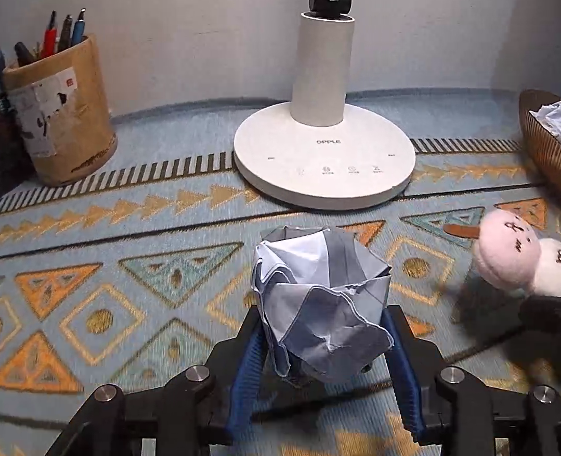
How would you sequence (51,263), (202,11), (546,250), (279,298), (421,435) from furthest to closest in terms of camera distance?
(202,11)
(51,263)
(546,250)
(279,298)
(421,435)

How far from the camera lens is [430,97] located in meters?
0.35

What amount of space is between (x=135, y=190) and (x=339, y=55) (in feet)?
0.66

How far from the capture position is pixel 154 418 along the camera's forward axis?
2.60 inches

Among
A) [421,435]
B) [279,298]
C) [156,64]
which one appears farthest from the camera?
[156,64]

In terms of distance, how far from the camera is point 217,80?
0.31m

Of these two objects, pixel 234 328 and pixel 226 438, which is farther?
pixel 234 328

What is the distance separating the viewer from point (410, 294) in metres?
0.18

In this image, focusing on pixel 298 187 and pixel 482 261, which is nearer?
pixel 482 261

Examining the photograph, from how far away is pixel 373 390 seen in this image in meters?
0.14

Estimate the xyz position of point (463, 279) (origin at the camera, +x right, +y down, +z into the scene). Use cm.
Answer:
(11.9, 3.4, 18.3)

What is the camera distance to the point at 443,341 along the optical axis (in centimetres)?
15.4

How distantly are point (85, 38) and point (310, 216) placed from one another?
254mm

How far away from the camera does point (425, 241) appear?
20.6 centimetres

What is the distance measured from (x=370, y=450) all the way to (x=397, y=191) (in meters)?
0.18

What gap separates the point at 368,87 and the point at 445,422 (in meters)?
0.36

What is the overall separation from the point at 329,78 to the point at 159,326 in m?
0.23

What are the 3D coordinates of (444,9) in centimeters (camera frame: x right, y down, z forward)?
(17.9, -25.5, 26.9)

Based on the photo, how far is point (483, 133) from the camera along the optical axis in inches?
12.87

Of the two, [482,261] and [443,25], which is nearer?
[482,261]

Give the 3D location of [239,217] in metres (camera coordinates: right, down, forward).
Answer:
(-0.028, -0.007, 0.222)

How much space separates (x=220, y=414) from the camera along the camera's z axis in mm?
67

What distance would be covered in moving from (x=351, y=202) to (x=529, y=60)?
399 mm
